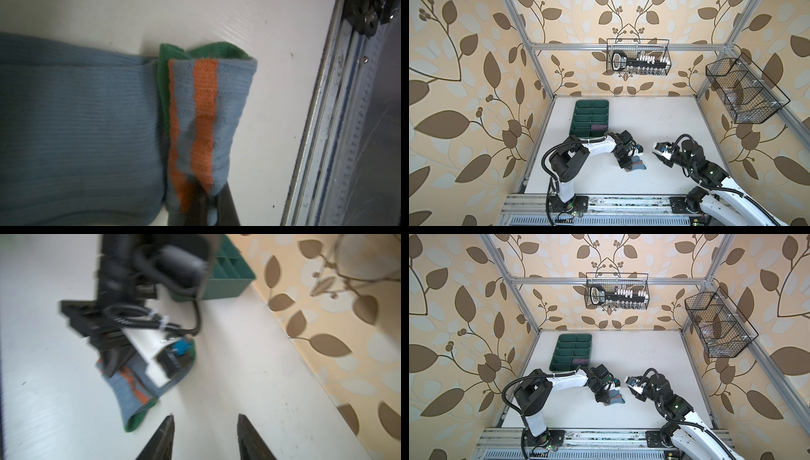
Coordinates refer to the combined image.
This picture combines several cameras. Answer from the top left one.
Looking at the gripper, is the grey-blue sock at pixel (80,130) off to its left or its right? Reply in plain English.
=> The lateral correction needed for the grey-blue sock at pixel (80,130) is to the left.
